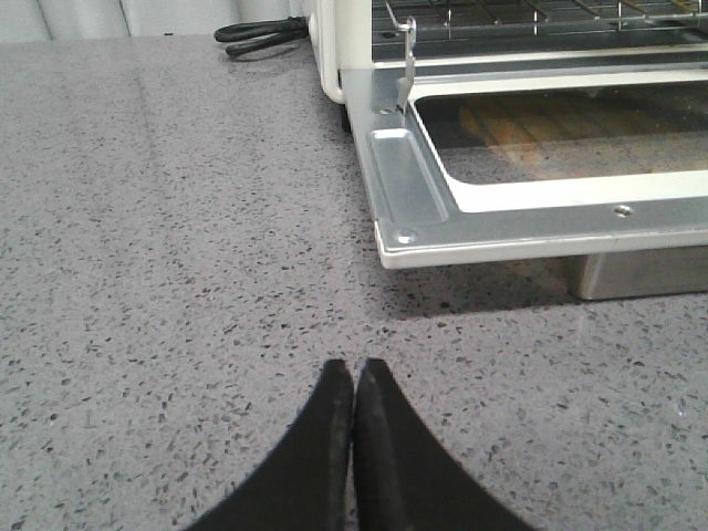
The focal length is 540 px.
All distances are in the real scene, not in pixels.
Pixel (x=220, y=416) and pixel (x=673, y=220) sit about 15.7 cm from each other.
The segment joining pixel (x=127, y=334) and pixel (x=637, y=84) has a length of 27.0 cm.
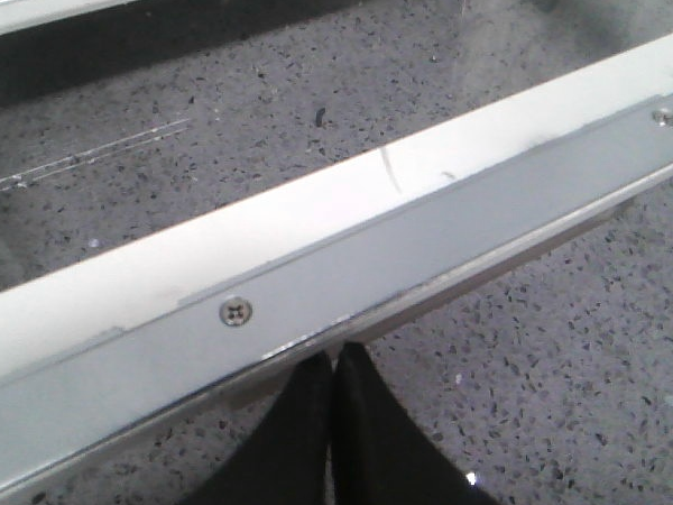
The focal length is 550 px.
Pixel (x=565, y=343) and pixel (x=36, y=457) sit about 14.8 cm from each other.
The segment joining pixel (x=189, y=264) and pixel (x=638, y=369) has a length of 14.5 cm.
